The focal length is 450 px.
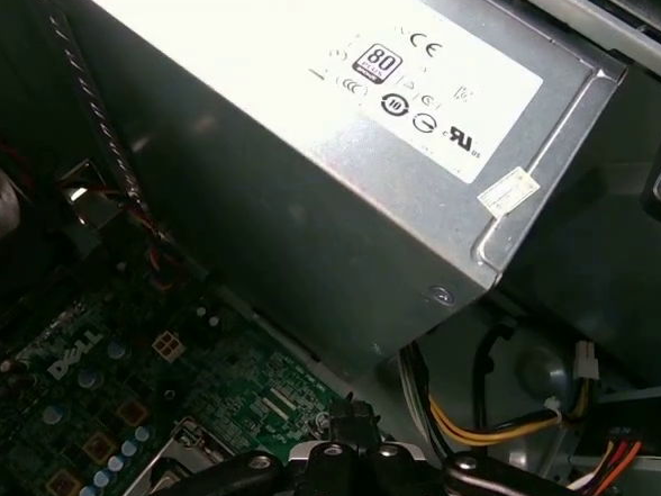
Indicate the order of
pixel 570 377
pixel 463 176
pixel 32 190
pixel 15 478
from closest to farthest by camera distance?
1. pixel 463 176
2. pixel 32 190
3. pixel 15 478
4. pixel 570 377

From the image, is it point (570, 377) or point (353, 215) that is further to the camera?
point (570, 377)

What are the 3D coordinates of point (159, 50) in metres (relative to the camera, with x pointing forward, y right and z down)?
(0.103, -0.040, -0.046)

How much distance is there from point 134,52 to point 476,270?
0.099 metres

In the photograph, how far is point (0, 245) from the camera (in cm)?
15.2

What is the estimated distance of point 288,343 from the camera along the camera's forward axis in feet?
0.740

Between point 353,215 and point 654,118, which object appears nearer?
point 353,215

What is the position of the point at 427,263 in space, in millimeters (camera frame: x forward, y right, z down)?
(97, 21, 3)

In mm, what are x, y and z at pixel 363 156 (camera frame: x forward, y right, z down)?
(99, 7, -20)

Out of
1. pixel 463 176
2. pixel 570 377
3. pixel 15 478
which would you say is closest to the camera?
pixel 463 176

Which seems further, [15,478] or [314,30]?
[15,478]

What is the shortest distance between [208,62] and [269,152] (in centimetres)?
2.5

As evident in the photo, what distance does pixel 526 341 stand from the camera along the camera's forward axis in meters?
0.251

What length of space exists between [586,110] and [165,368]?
19.4 cm

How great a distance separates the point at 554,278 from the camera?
0.221m

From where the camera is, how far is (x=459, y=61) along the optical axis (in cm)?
11.4

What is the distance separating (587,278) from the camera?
0.206 meters

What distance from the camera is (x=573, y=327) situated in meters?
0.239

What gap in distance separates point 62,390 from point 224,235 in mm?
107

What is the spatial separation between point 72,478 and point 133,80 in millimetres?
163

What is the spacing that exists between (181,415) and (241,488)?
0.117 metres

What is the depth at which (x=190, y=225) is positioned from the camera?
0.651 feet

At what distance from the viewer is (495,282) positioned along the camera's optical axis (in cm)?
9.2
